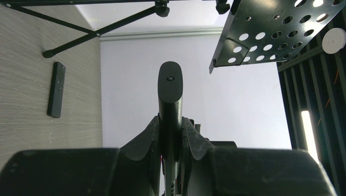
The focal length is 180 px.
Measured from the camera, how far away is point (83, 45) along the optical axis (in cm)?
67.3

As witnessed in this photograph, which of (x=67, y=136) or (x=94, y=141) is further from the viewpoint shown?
(x=94, y=141)

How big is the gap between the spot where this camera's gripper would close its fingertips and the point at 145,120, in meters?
0.721

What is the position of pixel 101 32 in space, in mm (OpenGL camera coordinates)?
(-161, 148, -396)

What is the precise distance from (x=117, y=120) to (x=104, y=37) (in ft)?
1.402

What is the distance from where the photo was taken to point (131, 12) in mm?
740

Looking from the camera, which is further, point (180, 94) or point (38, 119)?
point (38, 119)

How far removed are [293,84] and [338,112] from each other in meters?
0.657

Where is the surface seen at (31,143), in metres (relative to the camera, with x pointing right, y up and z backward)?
(-0.300, -0.096, -0.369)

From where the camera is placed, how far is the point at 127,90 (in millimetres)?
866

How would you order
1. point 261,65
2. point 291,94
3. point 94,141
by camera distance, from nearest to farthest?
point 94,141
point 261,65
point 291,94

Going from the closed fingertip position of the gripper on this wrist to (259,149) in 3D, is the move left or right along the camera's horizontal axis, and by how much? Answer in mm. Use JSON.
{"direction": "right", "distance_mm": 20}

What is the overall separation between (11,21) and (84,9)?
1.303ft

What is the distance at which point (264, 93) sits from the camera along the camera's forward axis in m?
0.923

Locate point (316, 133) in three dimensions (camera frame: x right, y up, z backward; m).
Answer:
(1.658, -0.405, -2.020)

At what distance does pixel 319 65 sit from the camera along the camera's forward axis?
6.474 feet

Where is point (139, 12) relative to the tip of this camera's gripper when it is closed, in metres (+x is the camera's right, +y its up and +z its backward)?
(-0.066, 0.197, -0.218)

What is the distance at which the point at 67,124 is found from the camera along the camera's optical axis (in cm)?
51.5

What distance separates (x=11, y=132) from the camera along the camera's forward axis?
325 mm

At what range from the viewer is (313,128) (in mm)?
2030

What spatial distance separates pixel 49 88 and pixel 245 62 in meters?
0.539

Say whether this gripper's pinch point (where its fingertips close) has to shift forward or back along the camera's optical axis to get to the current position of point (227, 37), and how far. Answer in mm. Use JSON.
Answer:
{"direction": "forward", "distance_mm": 242}

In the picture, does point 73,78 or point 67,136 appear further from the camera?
point 73,78

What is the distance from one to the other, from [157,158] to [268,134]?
3.111ft

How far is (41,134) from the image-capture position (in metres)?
0.401

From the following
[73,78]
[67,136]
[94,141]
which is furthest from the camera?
[94,141]

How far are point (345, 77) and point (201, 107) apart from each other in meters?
1.790
